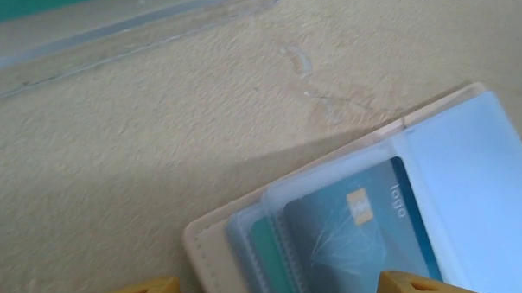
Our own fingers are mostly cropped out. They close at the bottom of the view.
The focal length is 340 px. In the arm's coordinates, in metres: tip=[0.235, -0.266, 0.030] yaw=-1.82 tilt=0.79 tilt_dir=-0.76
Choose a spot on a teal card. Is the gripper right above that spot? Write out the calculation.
Teal card: at (272, 279)
Going straight down, the gripper lands at: (267, 285)
Offset right in the image ≈ 0.002 m
Offset up in the image ≈ 0.001 m
Image right, in the arm's axes = (cos(yaw), sin(yaw)) = (cos(-1.82), sin(-1.82)) = (-0.247, -0.969)
Image up, in the arm's axes = (-sin(yaw), cos(yaw)) = (0.969, -0.247)
Move = offset right · image right + offset up · image up = 0.002 · (-0.247, -0.969) + 0.001 · (0.969, -0.247) = (0.000, -0.002) m
New position = tip + move = (0.235, -0.266) + (0.000, -0.002) = (0.235, -0.268) m
Length of the move = √(0.000² + (-0.002)²) = 0.002 m
Lined up (within 0.02 m)? 0.002 < 0.02, so yes
